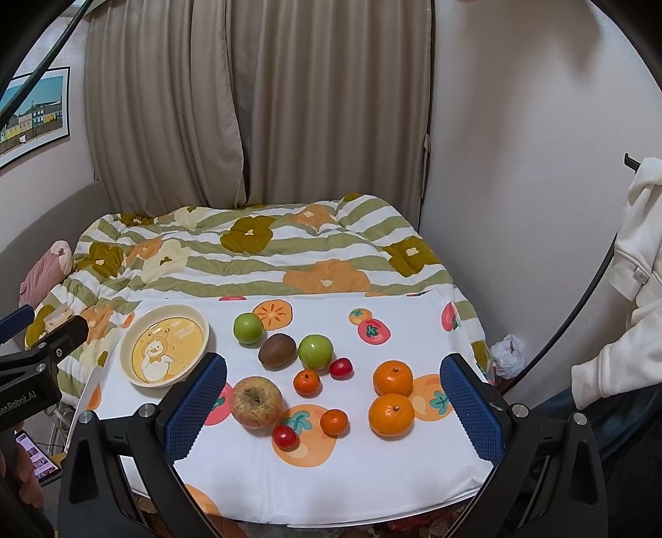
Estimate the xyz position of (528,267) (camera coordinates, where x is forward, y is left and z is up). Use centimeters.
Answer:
(66.7, -66.6, 5.3)

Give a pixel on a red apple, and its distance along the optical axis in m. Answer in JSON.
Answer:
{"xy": [255, 402], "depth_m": 0.286}

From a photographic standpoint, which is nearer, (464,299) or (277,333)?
(277,333)

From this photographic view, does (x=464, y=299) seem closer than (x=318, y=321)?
No

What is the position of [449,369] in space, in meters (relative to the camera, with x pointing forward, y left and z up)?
(0.104, -0.055, -0.040)

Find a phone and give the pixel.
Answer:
(35, 453)

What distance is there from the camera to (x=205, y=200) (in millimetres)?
1336

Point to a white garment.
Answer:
(633, 265)

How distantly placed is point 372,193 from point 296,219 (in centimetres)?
56.2

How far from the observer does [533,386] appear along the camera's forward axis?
0.605m

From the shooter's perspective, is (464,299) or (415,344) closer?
(415,344)

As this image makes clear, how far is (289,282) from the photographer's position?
83.7 centimetres

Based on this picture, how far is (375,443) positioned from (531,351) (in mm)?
715

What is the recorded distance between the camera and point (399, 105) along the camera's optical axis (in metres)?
1.102

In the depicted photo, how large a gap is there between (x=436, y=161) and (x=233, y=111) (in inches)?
43.00

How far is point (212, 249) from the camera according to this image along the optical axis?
3.275ft

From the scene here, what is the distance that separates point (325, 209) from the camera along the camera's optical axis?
1296mm

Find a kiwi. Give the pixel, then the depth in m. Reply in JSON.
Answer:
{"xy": [277, 351], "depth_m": 0.380}

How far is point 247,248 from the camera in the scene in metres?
1.007

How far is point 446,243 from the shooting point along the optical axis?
47.93 inches

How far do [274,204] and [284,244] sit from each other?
54.8 cm
